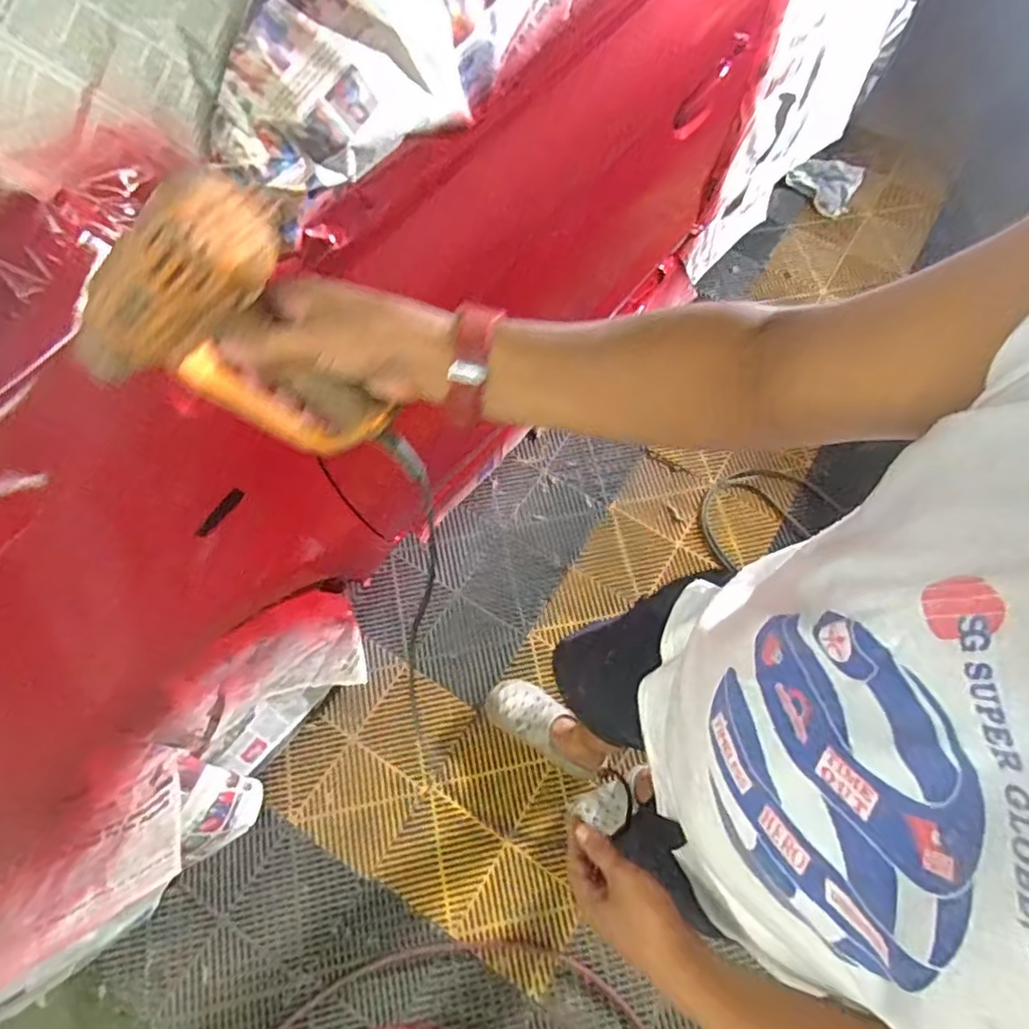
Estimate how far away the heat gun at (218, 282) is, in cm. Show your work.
Edge pixels: (84, 302), (395, 412)
Real size ≈ 23.7 cm
Size in pixels = √((395 − 84)² + (412 − 302)²) = 330 px
Focal length ≈ 640 px
Distance from the camera = focal length × real size / size in pixels = 640 × 23.7 / 330 = 46.0 cm
